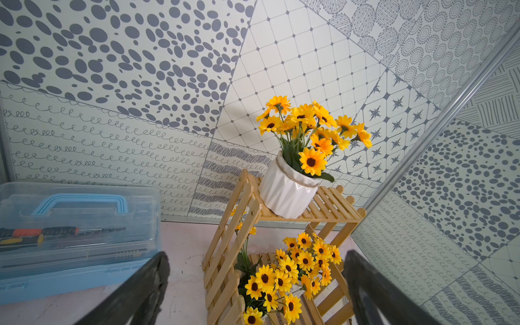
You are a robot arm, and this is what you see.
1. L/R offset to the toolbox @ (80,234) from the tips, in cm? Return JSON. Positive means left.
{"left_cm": 32.3}
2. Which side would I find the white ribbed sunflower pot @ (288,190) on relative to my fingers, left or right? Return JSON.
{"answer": "right"}
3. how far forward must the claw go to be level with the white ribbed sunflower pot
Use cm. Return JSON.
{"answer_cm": 17.0}
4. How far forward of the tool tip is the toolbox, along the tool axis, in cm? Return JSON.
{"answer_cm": 17.6}
